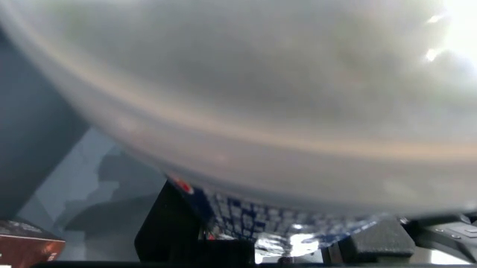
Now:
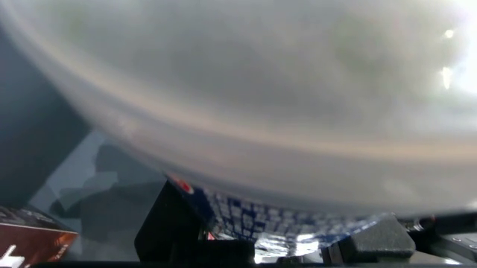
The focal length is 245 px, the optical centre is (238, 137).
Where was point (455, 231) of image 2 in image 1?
[437, 223]
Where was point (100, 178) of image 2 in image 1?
[86, 187]
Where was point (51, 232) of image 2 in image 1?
[36, 241]
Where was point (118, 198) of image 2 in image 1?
[104, 206]
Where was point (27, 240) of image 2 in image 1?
[12, 248]
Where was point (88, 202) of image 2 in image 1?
[75, 211]
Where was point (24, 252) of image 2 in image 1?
[11, 261]
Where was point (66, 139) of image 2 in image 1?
[53, 152]
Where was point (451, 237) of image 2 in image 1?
[434, 228]
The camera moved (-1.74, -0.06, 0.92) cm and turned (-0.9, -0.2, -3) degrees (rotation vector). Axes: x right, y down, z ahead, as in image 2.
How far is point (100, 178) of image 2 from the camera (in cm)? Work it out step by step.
Same point in image 1: (86, 187)
Lens distortion: small
Without the rotation = (86, 187) rotated by (0.9, 0.2, 3) degrees = (85, 175)
Parallax in x = 85 - 100 = -15 px
Pixels from centre = 85 - 238 = -153 px
Depth = (focal length * move right - pixels from centre * move ahead) / parallax = (245 * (-1.74) - (-153) * 0.92) / (-15) = (-426.3 - (-140.76)) / (-15) = -285.54 / (-15) = 19.0 cm
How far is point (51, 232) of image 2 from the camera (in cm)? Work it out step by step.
Same point in image 1: (36, 241)
Lens distortion: small
Without the rotation = (36, 241) rotated by (0.9, 0.2, 3) degrees = (34, 226)
Parallax in x = 34 - 51 = -17 px
Pixels from centre = 34 - 238 = -204 px
Depth = (focal length * move right - pixels from centre * move ahead) / parallax = (245 * (-1.74) - (-204) * 0.92) / (-17) = (-426.3 - (-187.68)) / (-17) = -238.62 / (-17) = 14.0 cm
